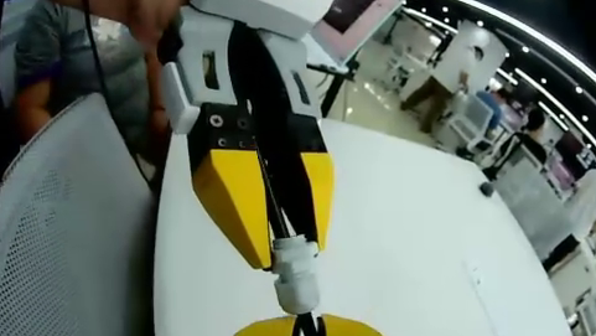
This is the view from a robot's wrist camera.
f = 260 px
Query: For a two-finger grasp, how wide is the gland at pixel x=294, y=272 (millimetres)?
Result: I'd estimate 16 mm.
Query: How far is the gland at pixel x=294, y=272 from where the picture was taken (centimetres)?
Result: 10.0 cm or so.
